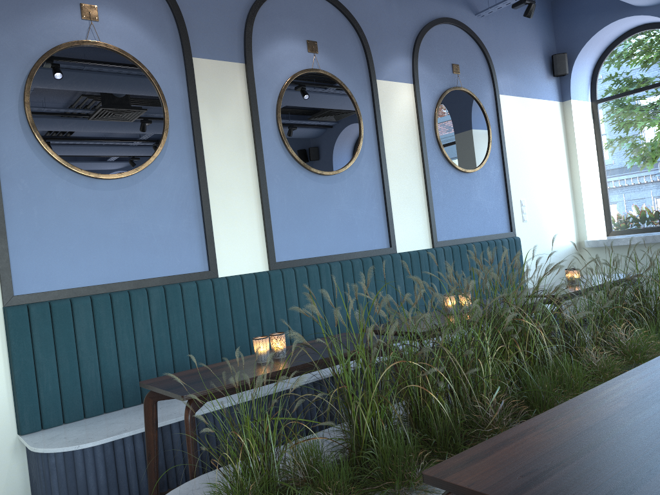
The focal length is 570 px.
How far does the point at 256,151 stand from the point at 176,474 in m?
2.23

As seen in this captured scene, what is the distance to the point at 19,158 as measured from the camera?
3.24 meters

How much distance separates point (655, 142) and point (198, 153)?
5.40 meters

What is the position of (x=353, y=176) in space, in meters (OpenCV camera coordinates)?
(0.20, -0.59, 4.76)

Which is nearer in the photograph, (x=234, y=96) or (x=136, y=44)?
(x=136, y=44)

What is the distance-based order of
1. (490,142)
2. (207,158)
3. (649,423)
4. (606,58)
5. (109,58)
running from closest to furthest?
(649,423), (109,58), (207,158), (490,142), (606,58)

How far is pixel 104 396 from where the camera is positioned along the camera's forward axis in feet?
11.0

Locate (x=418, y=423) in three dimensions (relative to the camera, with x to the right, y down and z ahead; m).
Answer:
(0.32, 0.64, 2.08)

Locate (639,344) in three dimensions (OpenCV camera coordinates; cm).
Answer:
(153, 48, 283)

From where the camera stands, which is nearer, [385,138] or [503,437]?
[503,437]

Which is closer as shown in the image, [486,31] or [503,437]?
[503,437]

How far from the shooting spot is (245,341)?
3.94m

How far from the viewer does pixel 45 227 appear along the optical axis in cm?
329

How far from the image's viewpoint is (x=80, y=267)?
340 cm

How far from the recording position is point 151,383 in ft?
8.39

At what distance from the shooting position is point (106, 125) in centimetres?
353

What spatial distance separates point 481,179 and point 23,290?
14.0 feet

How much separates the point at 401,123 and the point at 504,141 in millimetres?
1509

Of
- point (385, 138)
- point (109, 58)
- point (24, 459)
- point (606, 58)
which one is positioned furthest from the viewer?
point (606, 58)

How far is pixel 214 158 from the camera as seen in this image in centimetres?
399

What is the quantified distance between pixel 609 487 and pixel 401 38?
480cm

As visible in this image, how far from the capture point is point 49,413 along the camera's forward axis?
3166 millimetres

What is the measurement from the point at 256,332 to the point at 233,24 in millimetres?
2233
